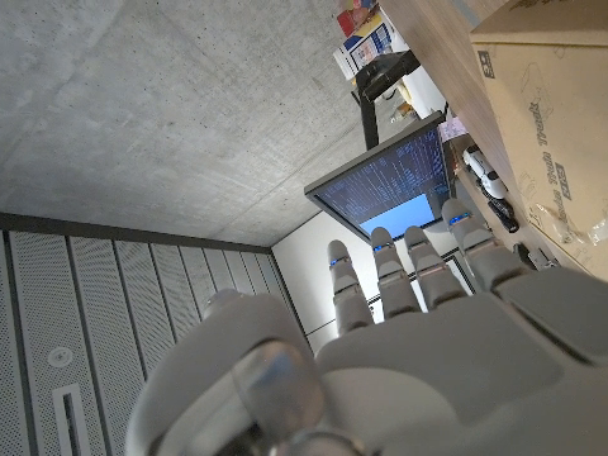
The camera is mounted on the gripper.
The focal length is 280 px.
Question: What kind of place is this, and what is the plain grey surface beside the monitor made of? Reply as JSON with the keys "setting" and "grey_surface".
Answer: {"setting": "indoor office or lab workspace", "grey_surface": "concrete"}

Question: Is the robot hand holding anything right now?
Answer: No, the grey robot hand doesn't appear to be holding anything.

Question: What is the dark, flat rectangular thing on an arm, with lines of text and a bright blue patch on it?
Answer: It is a computer monitor that is switched on.

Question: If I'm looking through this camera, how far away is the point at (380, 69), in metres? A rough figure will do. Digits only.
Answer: 0.9

